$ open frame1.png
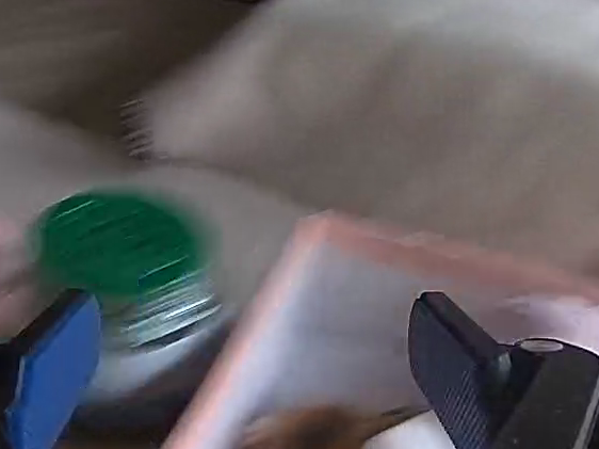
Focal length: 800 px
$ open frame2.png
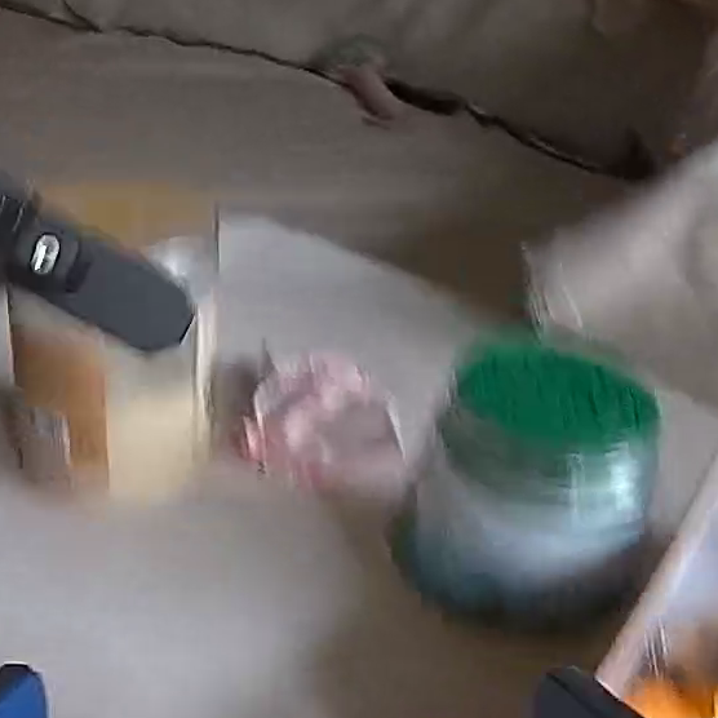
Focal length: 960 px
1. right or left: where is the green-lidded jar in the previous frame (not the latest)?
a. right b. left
b. left
